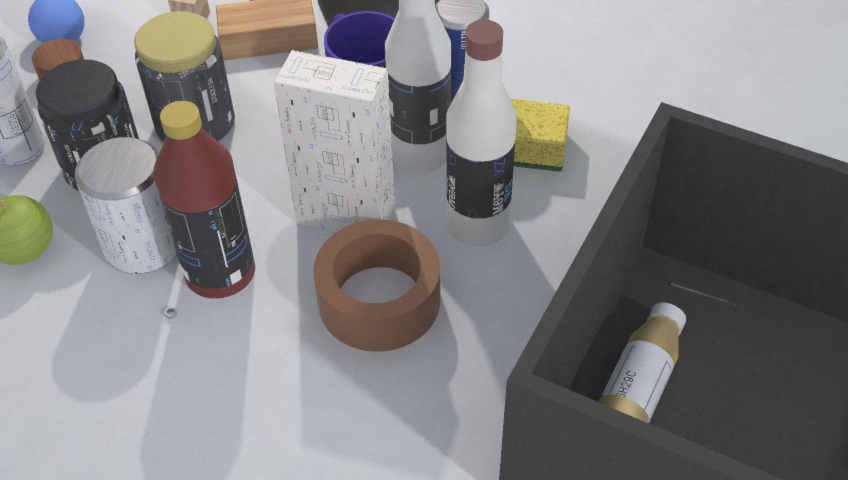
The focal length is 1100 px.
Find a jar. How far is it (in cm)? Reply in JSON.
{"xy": [82, 111], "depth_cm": 99.3}
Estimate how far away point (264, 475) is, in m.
0.88
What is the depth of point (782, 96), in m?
1.15
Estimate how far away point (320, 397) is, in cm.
92.7
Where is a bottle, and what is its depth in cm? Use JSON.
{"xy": [646, 363], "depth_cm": 88.9}
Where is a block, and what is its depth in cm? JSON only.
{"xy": [265, 27], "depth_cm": 117.7}
